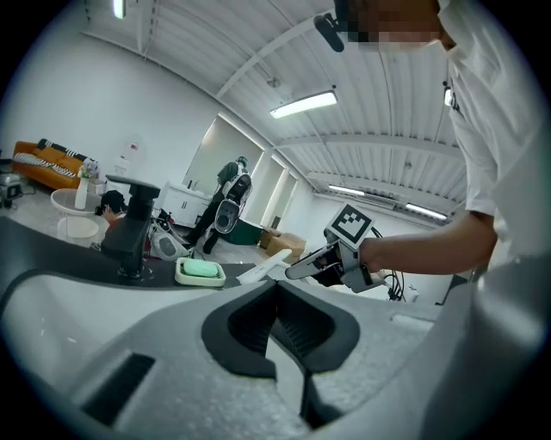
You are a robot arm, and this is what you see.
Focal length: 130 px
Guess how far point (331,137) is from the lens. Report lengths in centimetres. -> 228
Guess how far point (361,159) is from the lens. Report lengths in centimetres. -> 257
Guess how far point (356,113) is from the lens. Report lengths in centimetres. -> 154
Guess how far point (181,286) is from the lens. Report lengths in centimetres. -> 23
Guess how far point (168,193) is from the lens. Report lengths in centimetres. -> 177
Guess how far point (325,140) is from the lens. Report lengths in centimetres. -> 236
